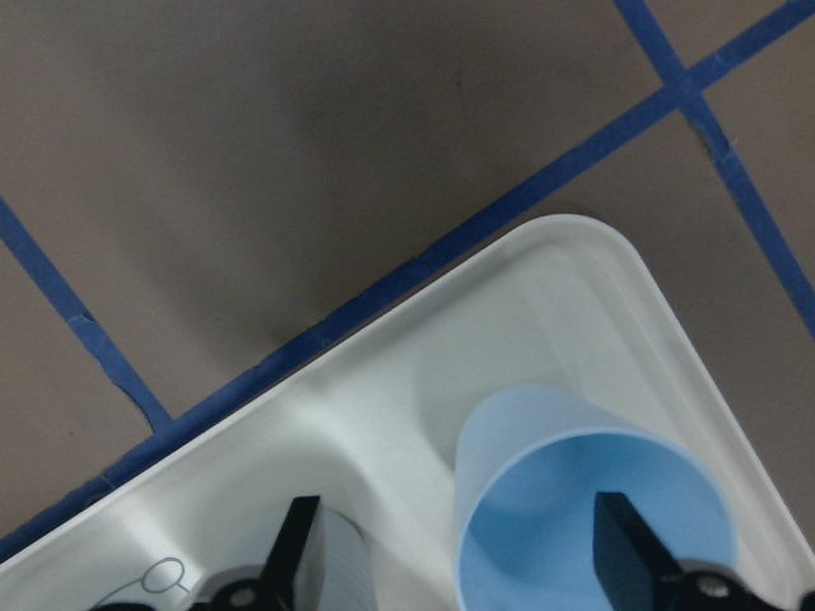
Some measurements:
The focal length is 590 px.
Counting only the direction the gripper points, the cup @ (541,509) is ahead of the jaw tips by 7.1cm.
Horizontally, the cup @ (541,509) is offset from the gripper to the right.
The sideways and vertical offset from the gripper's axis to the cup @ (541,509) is 3.9cm right and 3.1cm down.
